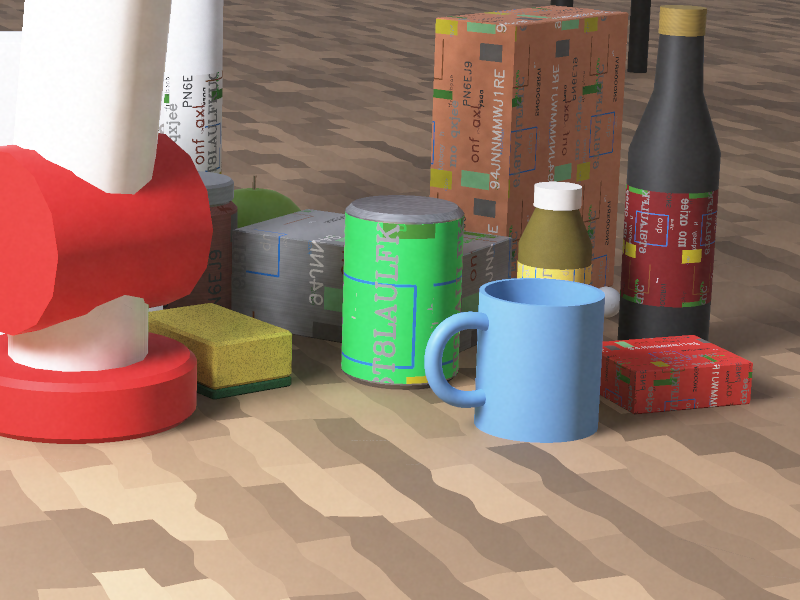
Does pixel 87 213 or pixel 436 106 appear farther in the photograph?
pixel 436 106

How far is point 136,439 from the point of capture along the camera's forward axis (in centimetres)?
116.1

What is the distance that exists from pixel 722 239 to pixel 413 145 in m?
0.531

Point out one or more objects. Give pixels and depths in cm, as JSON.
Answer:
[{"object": "mug", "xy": [529, 359], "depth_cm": 116.8}, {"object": "can", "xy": [399, 287], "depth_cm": 125.9}]

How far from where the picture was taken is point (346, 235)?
4.197 feet

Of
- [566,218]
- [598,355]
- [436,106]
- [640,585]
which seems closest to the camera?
[640,585]

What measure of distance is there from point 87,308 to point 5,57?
20.5 centimetres

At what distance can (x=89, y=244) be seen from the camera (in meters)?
1.127

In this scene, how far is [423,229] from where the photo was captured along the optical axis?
1252 millimetres

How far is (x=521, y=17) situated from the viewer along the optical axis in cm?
146.8

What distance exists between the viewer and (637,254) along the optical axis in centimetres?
134.5

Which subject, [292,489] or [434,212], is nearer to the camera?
[292,489]

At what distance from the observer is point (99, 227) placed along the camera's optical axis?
113.3 centimetres

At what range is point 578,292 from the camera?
4.003 feet

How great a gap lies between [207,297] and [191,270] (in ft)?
0.701

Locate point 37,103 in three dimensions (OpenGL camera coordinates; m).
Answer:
(-0.198, 0.107, -1.131)

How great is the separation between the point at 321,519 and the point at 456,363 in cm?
27.7

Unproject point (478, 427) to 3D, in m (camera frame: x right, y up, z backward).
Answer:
(0.046, -0.074, -1.202)
